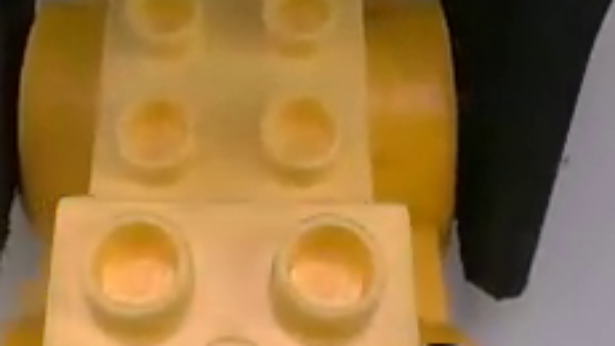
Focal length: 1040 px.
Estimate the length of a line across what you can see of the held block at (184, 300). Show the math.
Real span ≈ 3.2 cm
Opposite edges: (46, 300), (419, 300)
Span in pixels = 419 - 46 = 373 px
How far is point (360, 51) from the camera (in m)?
0.120
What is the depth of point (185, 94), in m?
0.115
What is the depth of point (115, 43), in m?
0.120
